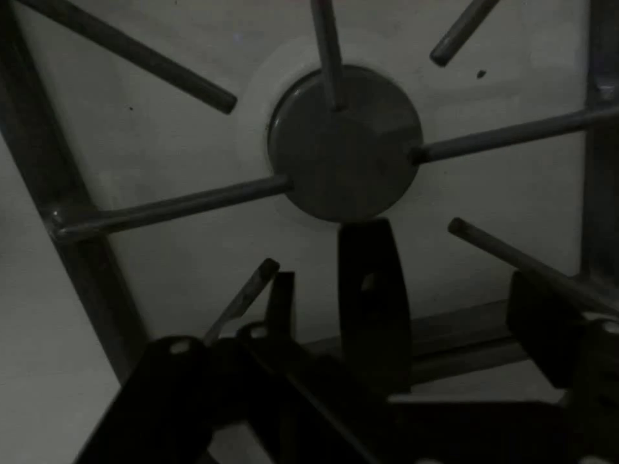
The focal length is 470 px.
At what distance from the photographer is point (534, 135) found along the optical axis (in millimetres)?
196

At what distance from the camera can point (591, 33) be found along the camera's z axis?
0.20m

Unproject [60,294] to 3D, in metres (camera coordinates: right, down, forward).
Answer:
(-0.119, 0.030, 0.230)

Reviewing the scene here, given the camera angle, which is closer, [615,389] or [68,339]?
[615,389]

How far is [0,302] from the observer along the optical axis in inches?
9.03

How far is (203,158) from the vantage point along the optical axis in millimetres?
216

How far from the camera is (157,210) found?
7.44 inches

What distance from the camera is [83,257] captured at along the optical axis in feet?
0.69

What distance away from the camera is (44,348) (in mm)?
241

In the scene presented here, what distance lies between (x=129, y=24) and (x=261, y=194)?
0.281ft

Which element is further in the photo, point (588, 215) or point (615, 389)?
point (588, 215)

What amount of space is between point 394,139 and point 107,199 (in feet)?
0.43

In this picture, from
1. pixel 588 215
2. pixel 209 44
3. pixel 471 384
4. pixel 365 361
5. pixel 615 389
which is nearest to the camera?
pixel 615 389

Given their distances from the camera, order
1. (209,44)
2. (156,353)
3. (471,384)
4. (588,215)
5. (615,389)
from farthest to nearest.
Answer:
(471,384) > (588,215) > (209,44) > (156,353) > (615,389)

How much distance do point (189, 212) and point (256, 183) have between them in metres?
0.03

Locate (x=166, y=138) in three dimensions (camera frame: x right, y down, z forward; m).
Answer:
(-0.063, -0.042, 0.212)

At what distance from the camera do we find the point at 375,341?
0.478ft

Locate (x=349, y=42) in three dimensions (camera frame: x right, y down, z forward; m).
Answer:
(0.017, -0.080, 0.199)

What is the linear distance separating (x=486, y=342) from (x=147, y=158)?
0.20 m

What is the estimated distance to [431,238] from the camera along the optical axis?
0.784 feet

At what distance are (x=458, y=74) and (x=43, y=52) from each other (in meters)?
0.17

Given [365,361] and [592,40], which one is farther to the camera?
[592,40]

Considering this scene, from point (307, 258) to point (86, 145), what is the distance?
0.11 meters
